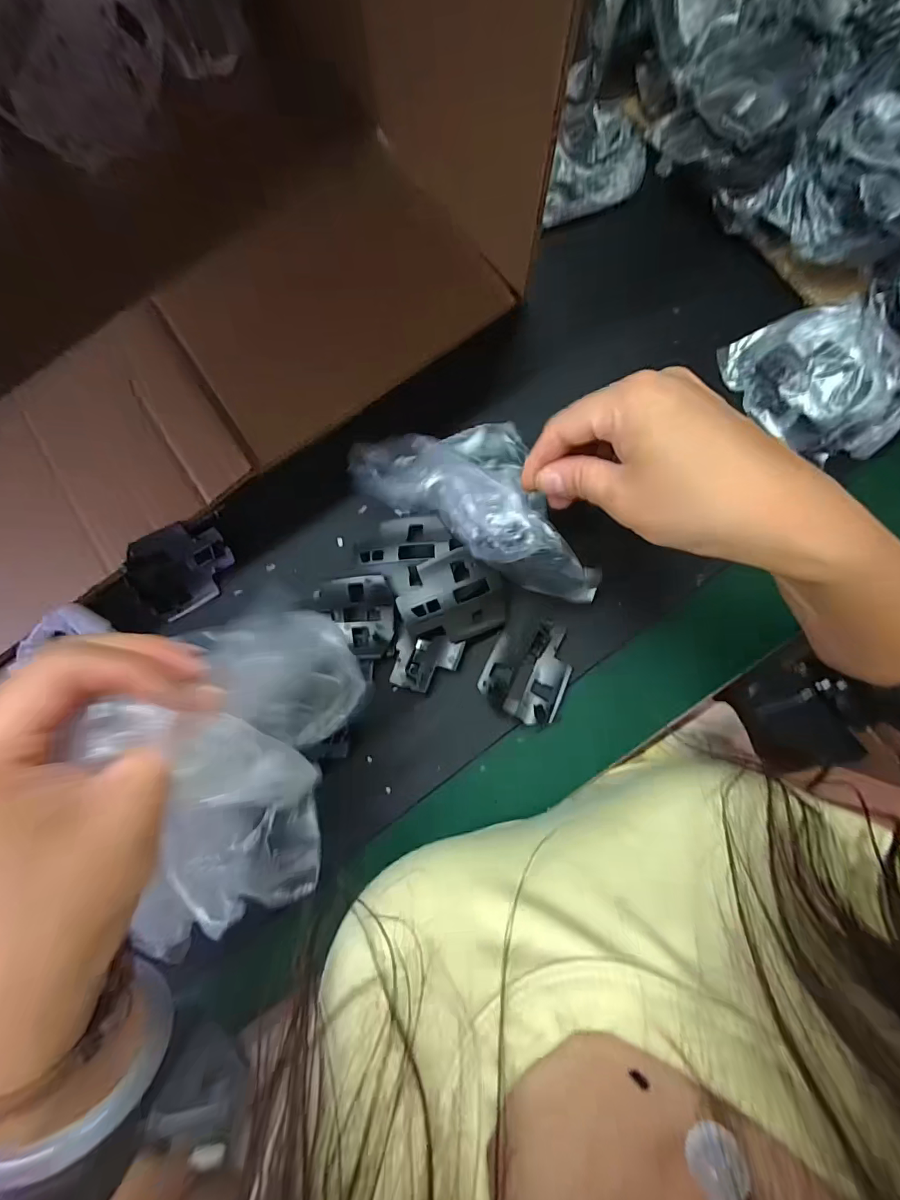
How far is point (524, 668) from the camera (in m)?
0.29
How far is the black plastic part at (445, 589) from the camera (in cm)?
28.9
